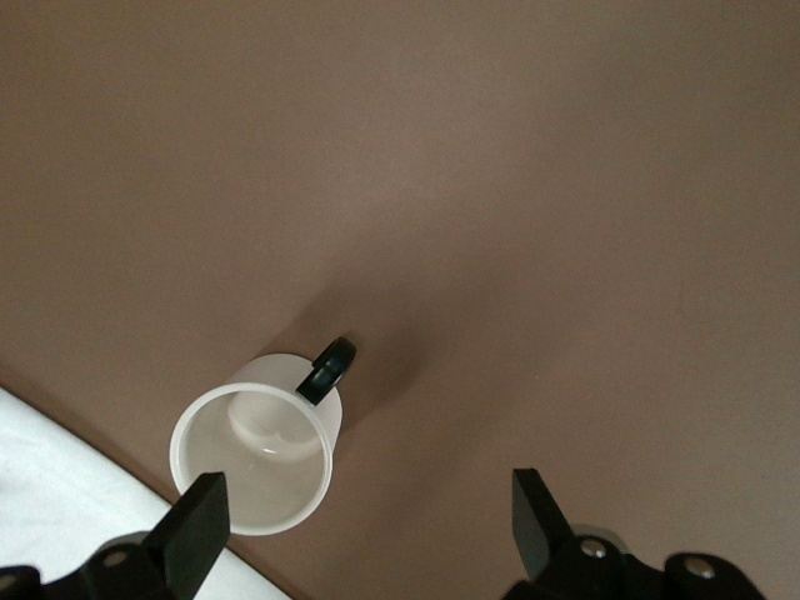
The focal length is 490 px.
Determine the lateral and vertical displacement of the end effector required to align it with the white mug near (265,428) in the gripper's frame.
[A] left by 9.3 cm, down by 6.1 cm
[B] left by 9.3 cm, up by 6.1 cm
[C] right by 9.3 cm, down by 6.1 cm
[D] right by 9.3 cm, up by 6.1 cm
[A] left by 9.3 cm, down by 6.1 cm

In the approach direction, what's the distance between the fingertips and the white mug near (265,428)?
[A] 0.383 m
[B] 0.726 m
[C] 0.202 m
[C] 0.202 m

